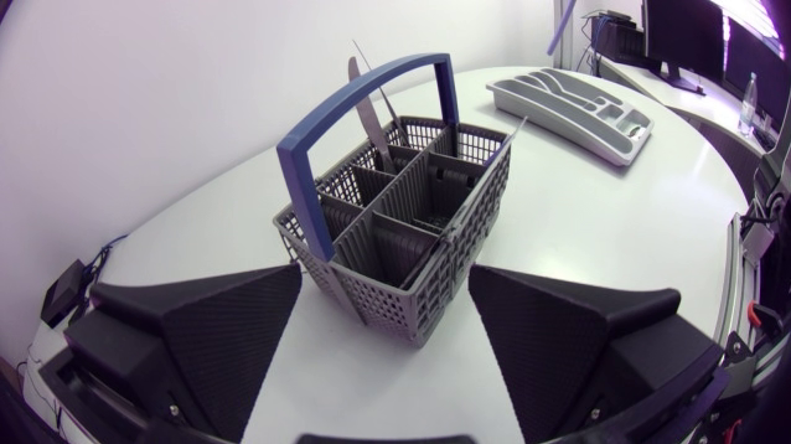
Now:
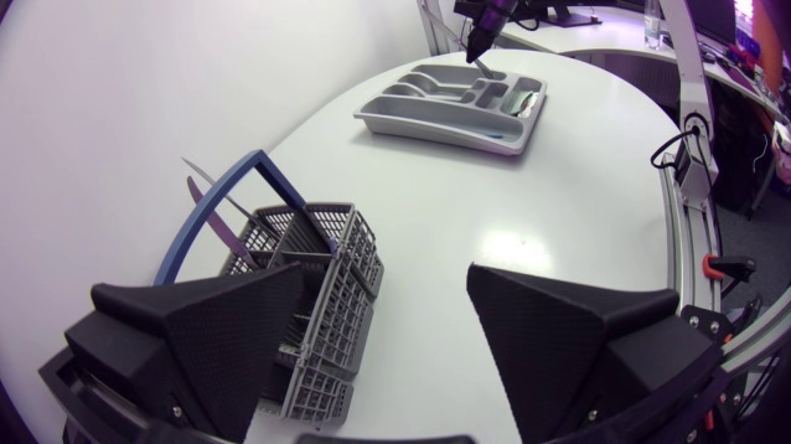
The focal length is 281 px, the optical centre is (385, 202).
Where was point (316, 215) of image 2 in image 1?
[465, 137]
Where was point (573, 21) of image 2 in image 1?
[681, 84]
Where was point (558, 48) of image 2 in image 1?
[665, 101]
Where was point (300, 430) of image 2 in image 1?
[363, 347]
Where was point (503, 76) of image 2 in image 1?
[620, 103]
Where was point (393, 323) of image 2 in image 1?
[498, 263]
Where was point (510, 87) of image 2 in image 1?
[624, 113]
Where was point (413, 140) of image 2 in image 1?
[535, 126]
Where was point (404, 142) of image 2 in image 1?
[527, 124]
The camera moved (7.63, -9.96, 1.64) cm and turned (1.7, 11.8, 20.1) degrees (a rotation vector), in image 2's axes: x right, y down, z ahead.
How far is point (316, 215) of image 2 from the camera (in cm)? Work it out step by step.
Same point in image 1: (465, 137)
Lens distortion: small
Without the rotation = (465, 137) rotated by (-1.7, -11.8, -20.1) degrees = (381, 134)
Shift in y = 134 - 215 = -81 px
Pixels from centre = 134 - 202 = -68 px
Depth = (focal length · move down - pixels from centre · move ahead) / shift = (281 · (-9.96) - (-68) · 1.64) / (-81) = (-2798.76 - (-111.52)) / (-81) = -2687.24 / (-81) = 33.2 cm
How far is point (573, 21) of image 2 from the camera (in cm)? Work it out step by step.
Same point in image 1: (681, 84)
Lens distortion: too large to triangulate
Depth by eye ≈ 90.7 cm
